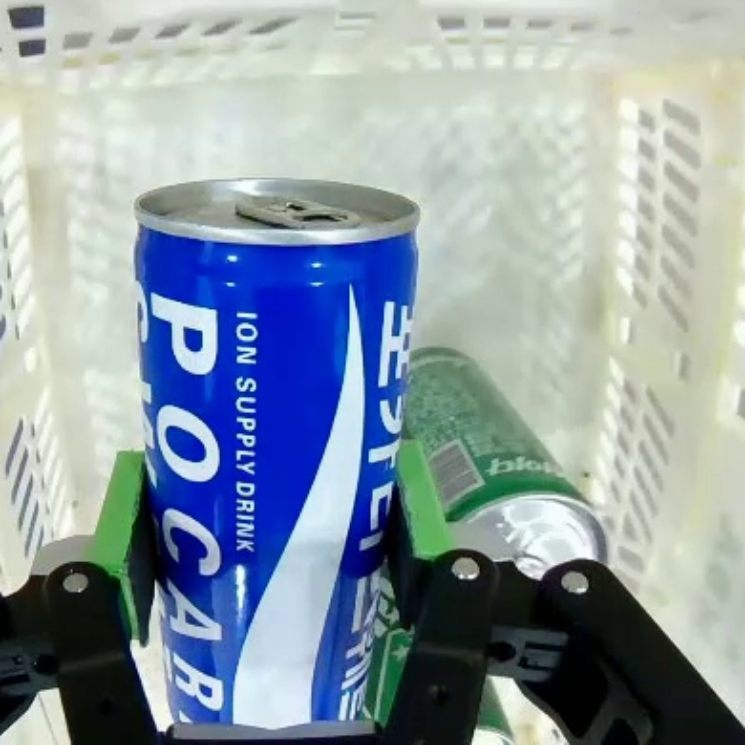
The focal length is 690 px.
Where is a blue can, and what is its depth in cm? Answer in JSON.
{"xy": [276, 281], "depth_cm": 10.3}
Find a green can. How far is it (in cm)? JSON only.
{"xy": [499, 486], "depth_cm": 16.5}
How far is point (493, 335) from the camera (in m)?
0.281
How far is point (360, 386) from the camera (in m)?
0.111
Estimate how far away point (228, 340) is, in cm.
10.6
